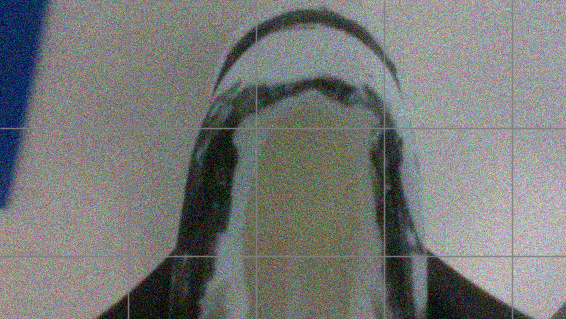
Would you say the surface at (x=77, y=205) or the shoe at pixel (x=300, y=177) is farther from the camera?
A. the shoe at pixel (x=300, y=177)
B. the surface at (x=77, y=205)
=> B
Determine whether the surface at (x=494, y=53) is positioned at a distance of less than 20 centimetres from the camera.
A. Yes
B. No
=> A
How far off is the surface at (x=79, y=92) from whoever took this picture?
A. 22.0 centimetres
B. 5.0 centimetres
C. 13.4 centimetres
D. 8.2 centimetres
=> C
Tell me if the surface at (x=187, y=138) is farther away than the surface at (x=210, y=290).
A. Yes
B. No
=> A
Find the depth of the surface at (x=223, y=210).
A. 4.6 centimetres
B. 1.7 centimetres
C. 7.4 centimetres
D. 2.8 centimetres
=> C
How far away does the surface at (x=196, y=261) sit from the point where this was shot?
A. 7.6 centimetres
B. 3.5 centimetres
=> A
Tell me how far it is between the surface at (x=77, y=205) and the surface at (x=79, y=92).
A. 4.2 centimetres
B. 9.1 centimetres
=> A
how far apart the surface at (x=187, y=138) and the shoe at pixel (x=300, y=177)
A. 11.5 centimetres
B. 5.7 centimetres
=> B
